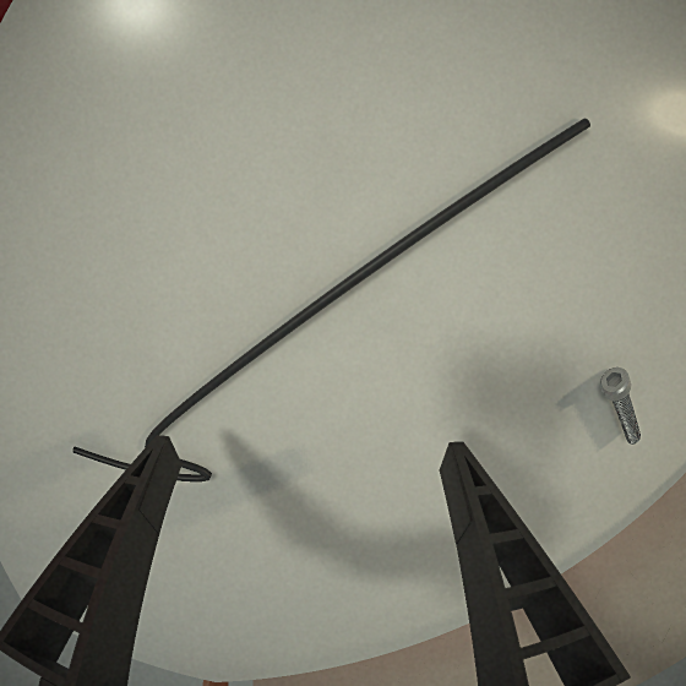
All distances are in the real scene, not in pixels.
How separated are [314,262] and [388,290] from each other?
0.026 m

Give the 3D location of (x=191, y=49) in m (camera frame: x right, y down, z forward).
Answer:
(-0.046, -0.088, 0.073)

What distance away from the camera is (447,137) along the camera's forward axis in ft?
0.299

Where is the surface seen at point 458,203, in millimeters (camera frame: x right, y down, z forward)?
(35, -43, 98)

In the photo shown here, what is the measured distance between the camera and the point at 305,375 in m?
0.128

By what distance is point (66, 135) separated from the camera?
7.9 centimetres

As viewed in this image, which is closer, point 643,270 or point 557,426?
point 643,270

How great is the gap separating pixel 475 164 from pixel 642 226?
3.31 inches

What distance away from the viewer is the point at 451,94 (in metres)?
0.084

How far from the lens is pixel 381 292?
0.115 meters

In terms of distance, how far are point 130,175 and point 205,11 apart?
0.059 m

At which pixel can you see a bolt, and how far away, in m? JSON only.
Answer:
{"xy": [618, 391], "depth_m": 0.125}

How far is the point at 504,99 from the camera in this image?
0.084 m

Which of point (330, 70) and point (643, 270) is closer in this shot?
point (330, 70)

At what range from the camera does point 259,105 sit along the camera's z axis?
8.5 cm

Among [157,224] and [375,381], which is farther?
[375,381]

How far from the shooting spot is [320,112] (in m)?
0.087

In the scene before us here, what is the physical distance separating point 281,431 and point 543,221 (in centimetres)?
12.9
